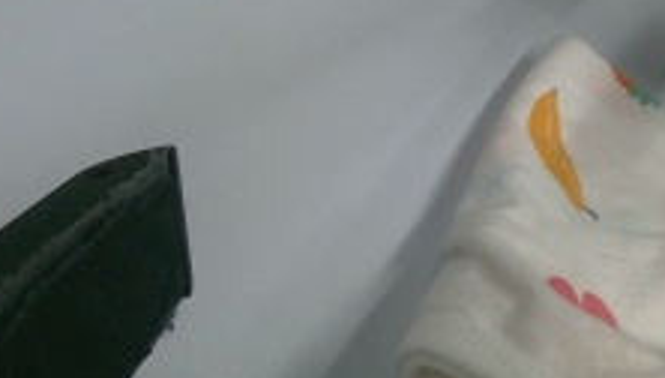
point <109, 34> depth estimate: 0.20m
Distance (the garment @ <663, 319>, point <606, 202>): 0.04m
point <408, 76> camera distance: 0.22m
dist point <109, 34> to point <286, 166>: 0.07m
